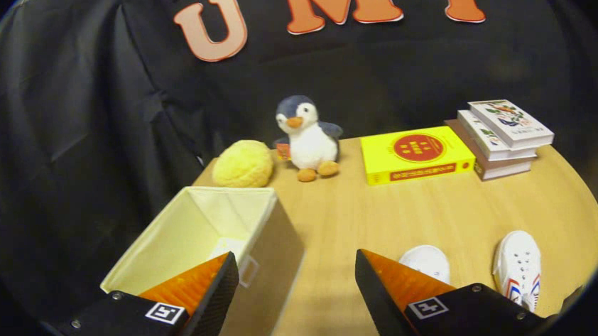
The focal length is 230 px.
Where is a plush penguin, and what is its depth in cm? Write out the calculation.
Position in the image: (308, 138)
Opposite edges: (288, 144), (338, 125)
Apparent span = √((338 − 288)² + (144 − 125)²) = 53 px
Physical span ≈ 13.2 cm
Distance = focal length × physical span / apparent span = 230 × 13.2 / 53 = 57.3 cm
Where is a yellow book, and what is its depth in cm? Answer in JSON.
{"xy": [417, 155], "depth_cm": 48.5}
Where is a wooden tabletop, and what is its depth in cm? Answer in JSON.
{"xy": [342, 216], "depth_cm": 43.6}
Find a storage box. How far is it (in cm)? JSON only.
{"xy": [207, 251], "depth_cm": 40.6}
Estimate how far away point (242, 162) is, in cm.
55.9
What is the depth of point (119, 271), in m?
0.235
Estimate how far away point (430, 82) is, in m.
0.600
